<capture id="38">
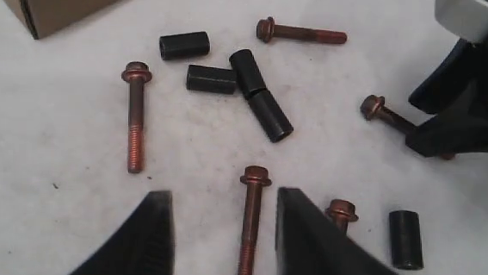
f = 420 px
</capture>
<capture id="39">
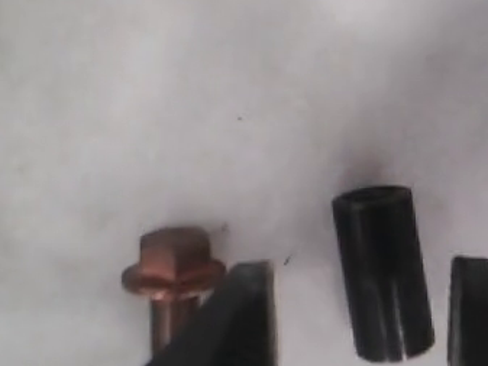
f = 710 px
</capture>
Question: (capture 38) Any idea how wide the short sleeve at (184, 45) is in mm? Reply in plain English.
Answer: I'd say 16 millimeters.

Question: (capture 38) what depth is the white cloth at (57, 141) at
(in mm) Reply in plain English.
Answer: Depth: 255 millimeters.

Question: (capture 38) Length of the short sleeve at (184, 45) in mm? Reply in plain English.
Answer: It's about 35 millimeters long.

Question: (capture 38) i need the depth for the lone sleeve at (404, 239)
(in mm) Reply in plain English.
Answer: Around 258 millimeters.

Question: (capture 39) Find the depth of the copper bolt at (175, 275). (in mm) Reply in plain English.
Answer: Looks like 133 millimeters.

